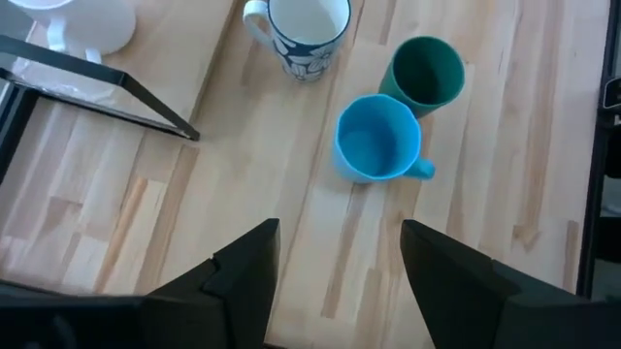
Moving forward 23 inches along where it's aimed, does the hand stay short of the blue mug near (378, 137)? Yes or no?
No.

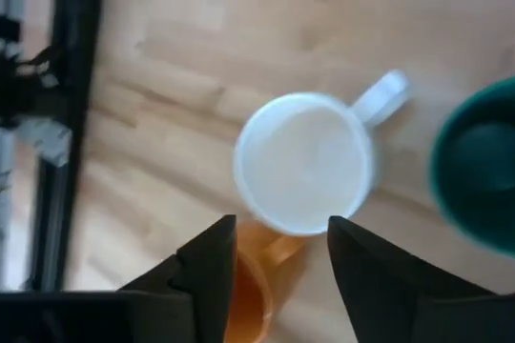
Moving forward 7.6 inches along where it's aimed, does the hand stay short of the orange mug? Yes or no?
No.

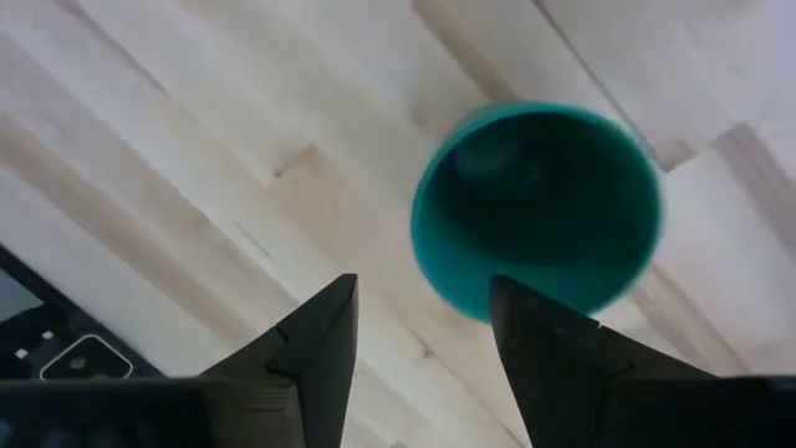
Moving forward 9.6 inches along where it's aimed, does the hand stay short of the teal cup? Yes or no?
No.

